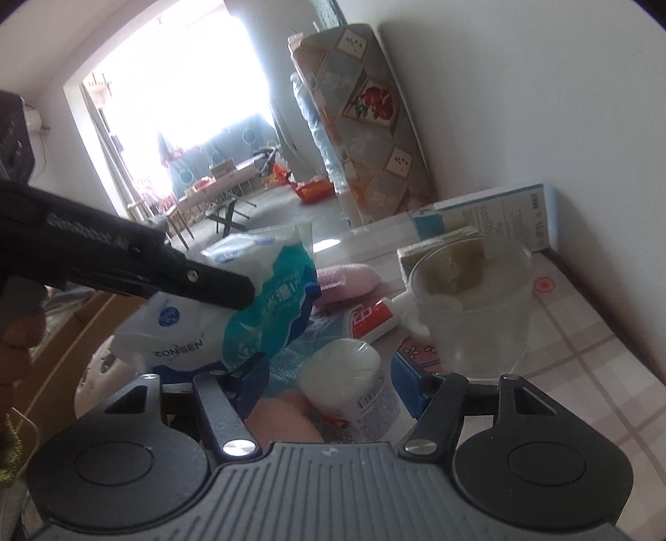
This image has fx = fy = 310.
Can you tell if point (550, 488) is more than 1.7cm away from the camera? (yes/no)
yes
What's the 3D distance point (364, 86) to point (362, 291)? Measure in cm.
47.8cm
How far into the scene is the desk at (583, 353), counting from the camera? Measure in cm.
15.1cm
